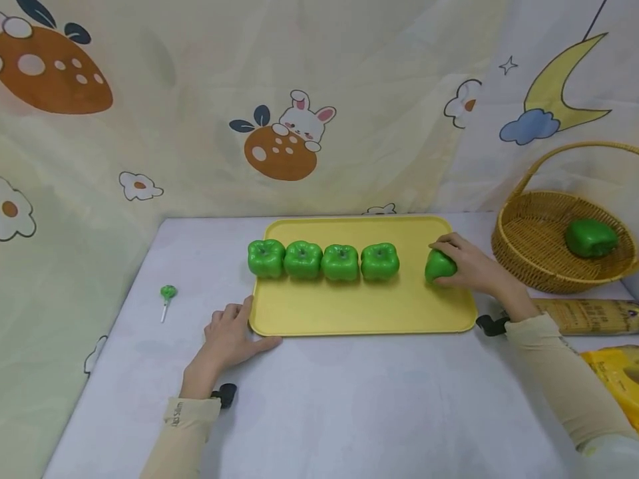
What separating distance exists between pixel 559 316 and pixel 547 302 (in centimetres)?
3.3

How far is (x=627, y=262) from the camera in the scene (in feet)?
1.79

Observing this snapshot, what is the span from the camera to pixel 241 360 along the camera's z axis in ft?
1.67

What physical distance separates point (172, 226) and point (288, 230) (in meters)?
0.28

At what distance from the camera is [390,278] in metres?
0.62

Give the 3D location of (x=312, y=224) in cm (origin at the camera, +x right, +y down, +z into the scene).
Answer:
(-1.4, -3.9, 73.9)

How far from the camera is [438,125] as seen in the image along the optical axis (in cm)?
51.6

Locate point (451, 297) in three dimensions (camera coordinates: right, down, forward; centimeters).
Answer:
(25.5, 12.5, 58.1)

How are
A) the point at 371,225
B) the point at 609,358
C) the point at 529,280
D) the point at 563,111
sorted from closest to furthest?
the point at 609,358 → the point at 563,111 → the point at 529,280 → the point at 371,225

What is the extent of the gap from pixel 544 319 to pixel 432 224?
343mm

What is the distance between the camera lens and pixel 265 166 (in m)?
0.60

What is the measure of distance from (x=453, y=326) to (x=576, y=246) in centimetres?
33.4

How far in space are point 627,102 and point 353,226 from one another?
21.85 inches

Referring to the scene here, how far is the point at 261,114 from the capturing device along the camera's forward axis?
516 millimetres

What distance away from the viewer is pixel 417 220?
2.375 ft

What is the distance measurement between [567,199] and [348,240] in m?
0.50

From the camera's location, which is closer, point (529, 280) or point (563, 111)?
point (563, 111)

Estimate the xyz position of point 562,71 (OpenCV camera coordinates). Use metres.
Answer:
(0.376, -0.289, 0.446)

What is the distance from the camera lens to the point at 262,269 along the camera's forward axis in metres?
0.60

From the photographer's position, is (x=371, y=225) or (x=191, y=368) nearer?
(x=191, y=368)

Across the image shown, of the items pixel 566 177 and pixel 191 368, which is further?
pixel 566 177

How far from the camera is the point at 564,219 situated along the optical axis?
0.67m

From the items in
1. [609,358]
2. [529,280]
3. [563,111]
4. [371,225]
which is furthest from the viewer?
[371,225]
